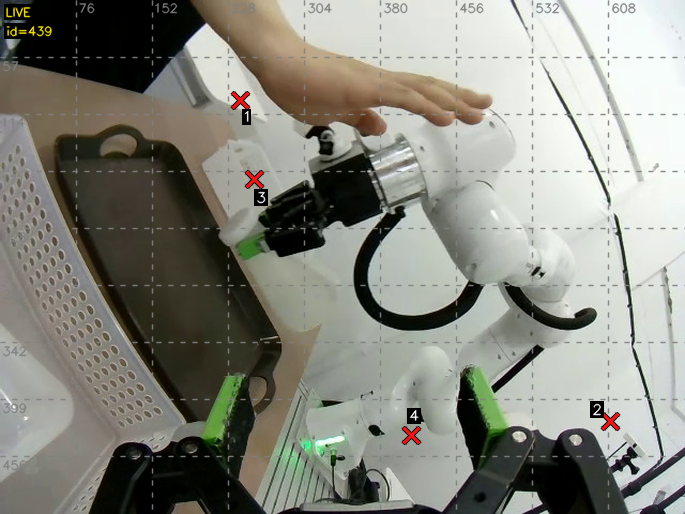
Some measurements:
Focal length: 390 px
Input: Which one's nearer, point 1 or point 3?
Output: point 3
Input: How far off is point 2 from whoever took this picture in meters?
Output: approximately 1.693m
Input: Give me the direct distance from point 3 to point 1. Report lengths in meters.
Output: approximately 0.431m
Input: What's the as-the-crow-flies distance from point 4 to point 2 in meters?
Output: approximately 1.181m
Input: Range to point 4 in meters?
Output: approximately 1.765m
